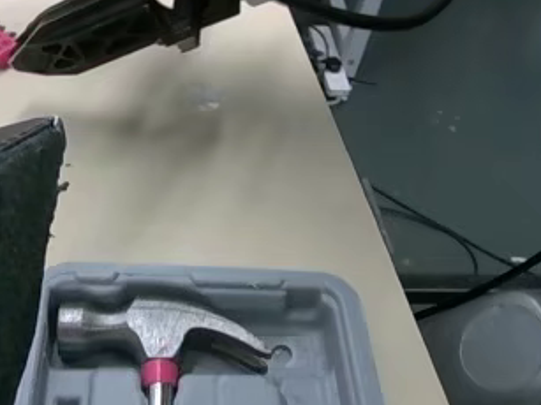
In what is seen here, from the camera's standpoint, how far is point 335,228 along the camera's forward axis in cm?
32.0

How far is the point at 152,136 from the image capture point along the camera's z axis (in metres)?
0.345

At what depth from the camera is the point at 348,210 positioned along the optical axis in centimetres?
33.2

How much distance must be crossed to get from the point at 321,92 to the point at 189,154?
101 millimetres

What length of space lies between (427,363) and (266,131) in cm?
15.3

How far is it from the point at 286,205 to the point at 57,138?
0.230 metres

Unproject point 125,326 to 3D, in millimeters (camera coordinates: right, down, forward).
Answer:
(-50, 43, 240)

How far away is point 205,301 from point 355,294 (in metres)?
0.057

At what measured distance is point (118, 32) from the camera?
312 millimetres

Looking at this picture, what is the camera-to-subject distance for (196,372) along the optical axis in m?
0.245

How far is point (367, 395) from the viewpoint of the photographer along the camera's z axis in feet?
0.782

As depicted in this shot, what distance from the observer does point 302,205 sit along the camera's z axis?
32.9cm

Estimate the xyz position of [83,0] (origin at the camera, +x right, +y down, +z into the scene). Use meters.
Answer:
(-0.086, -0.093, 0.317)

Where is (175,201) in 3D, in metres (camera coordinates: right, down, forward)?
(-0.043, -0.001, 0.314)

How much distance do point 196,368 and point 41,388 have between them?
0.052 m

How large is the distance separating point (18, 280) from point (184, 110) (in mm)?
292

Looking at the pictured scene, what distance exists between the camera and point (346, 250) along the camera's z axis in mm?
310

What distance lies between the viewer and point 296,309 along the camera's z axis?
0.267 m
